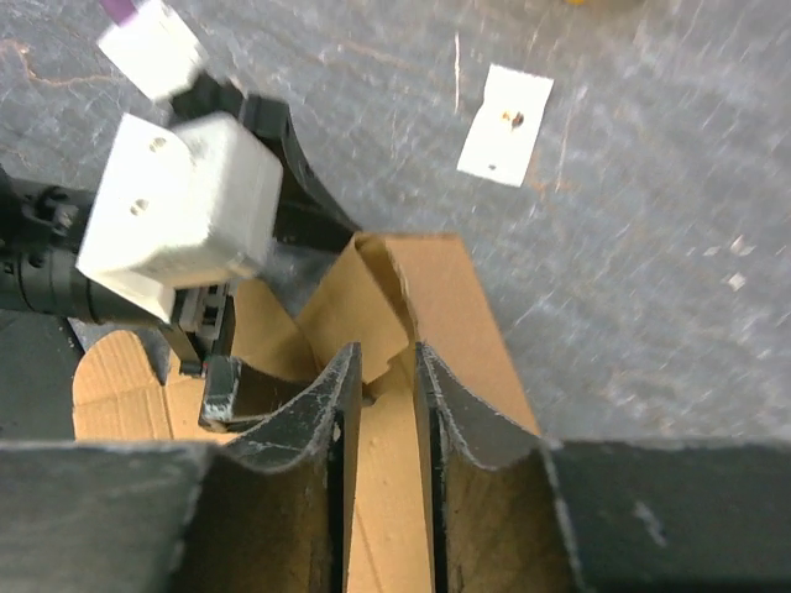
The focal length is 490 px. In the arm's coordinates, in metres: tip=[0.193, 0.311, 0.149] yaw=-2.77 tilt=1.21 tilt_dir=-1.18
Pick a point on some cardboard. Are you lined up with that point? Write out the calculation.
Cardboard: pixel (393, 290)
Where the gripper would land if it went straight down: (399, 404)
Gap right in the image ≈ 0.001 m
Gap up in the image ≈ 0.035 m
Image right, in the arm's axes = (cos(yaw), sin(yaw)) = (cos(-2.77), sin(-2.77)) = (-0.932, -0.363)
Image up, in the arm's axes = (-sin(yaw), cos(yaw)) = (0.363, -0.932)
Move = gap right * image right + gap up * image up = 0.001 * (-0.932, -0.363) + 0.035 * (0.363, -0.932) = (0.012, -0.033) m
Target = tip + move = (0.193, 0.311) + (0.012, -0.033) = (0.205, 0.278) m
Distance to move = sqrt(0.012^2 + (-0.033)^2) = 0.035 m
Lined up (within 0.02 m)? 0.035 >= 0.02, so no
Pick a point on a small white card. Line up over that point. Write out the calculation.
Small white card: pixel (503, 130)
Where the gripper would land if it went straight down: (399, 404)
Gap right in the image ≈ 0.074 m
Gap up in the image ≈ 0.182 m
Image right, in the arm's axes = (cos(yaw), sin(yaw)) = (cos(-2.77), sin(-2.77)) = (-0.932, -0.363)
Image up, in the arm's axes = (-sin(yaw), cos(yaw)) = (0.363, -0.932)
Move = gap right * image right + gap up * image up = 0.074 * (-0.932, -0.363) + 0.182 * (0.363, -0.932) = (-0.003, -0.196) m
Target = tip + move = (0.193, 0.311) + (-0.003, -0.196) = (0.190, 0.115) m
Distance to move = sqrt((-0.003)^2 + (-0.196)^2) = 0.196 m
Lined up already (within 0.02 m)? 0.196 >= 0.02, so no
